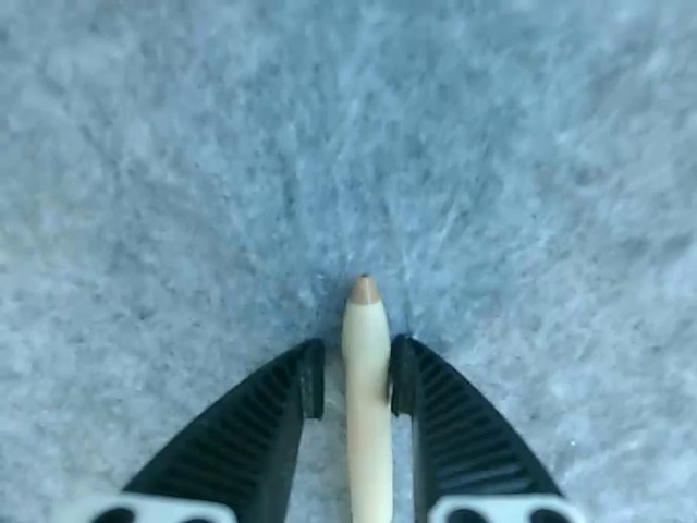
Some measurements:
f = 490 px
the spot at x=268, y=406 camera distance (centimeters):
9.8
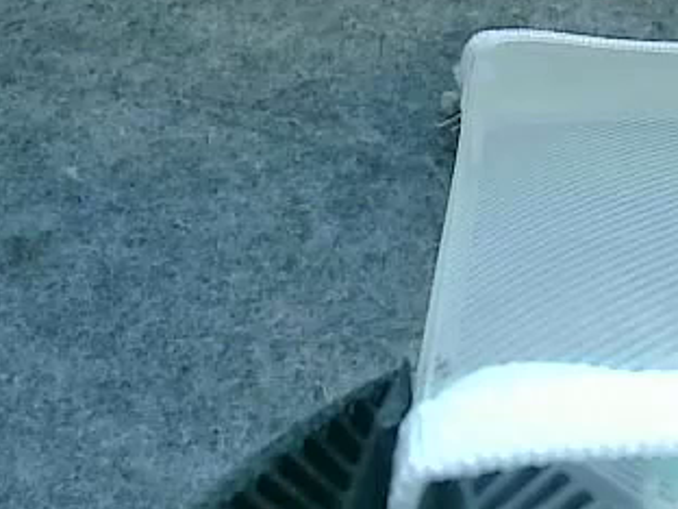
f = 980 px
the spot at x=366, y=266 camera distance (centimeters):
27.5
